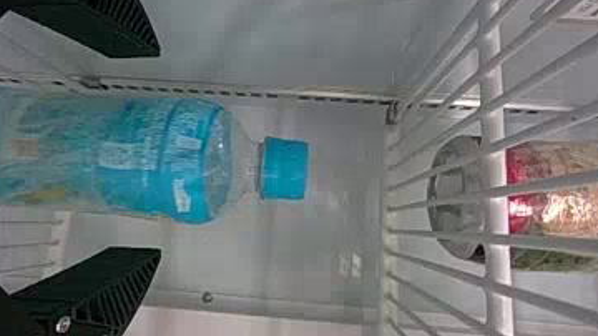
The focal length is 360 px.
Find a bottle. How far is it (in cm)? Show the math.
Location: (153, 157)
Edge pixels: (144, 215), (151, 99)
Span in pixels = sqrt((151 - 144)^2 + (215 - 99)^2) = 116 px
Physical span ≈ 5.4 cm
Distance = focal length * physical span / span in pixels = 360 * 5.4 / 116 = 16.8 cm
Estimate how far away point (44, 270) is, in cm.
30.0
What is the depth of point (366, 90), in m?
0.299
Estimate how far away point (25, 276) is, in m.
0.283
